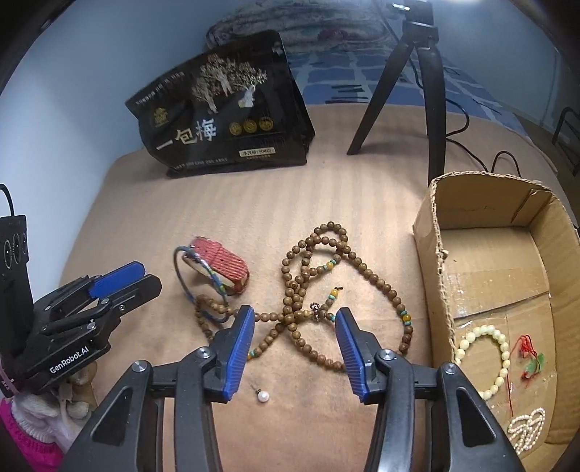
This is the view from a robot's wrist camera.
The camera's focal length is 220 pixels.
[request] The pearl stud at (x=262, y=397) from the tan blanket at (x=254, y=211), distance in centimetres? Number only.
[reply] 17.9
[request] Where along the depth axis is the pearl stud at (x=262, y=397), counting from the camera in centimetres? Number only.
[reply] 13.9
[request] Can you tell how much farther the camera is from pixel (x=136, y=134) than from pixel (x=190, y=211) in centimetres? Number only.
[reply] 21.4
